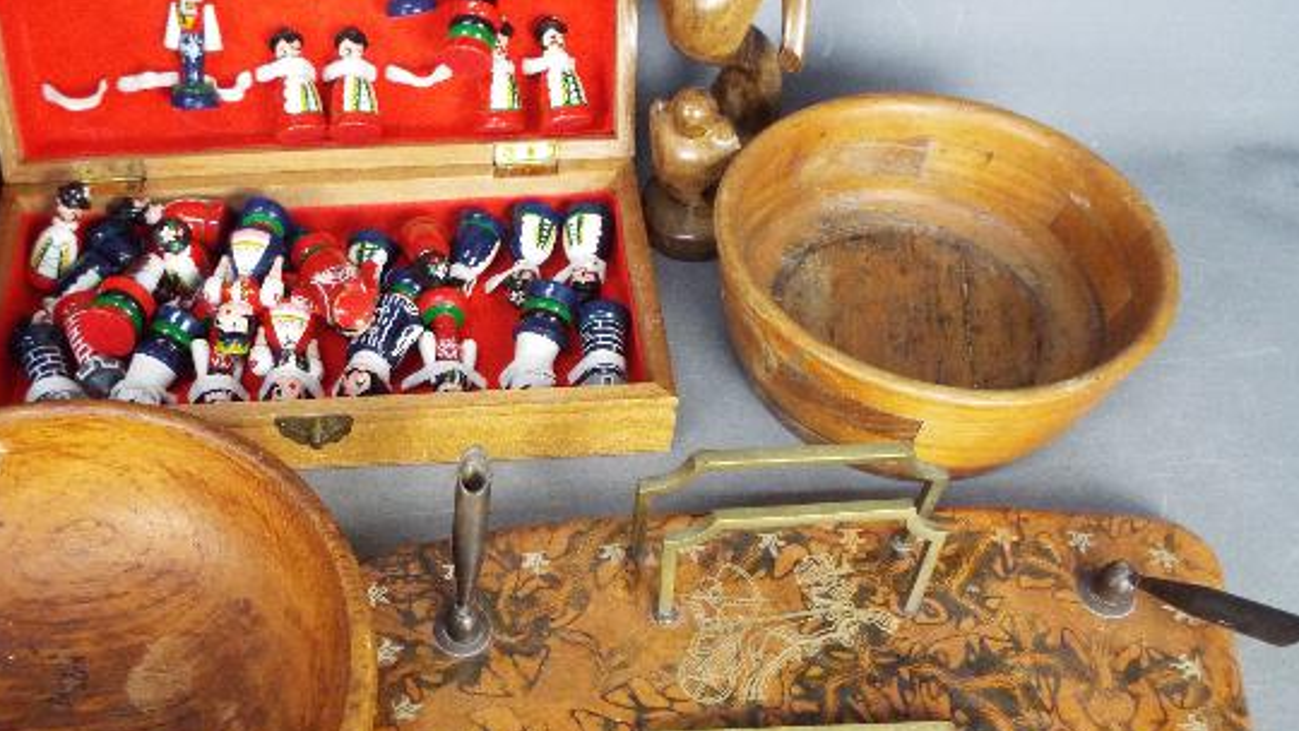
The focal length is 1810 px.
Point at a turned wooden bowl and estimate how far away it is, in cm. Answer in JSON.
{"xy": [936, 275], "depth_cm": 76.4}
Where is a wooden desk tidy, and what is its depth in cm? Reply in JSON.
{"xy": [823, 681], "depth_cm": 64.8}
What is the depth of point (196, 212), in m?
0.77
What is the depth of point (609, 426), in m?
0.72
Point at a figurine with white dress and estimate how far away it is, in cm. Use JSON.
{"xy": [191, 27], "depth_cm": 75.7}
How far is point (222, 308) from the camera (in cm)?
74.8
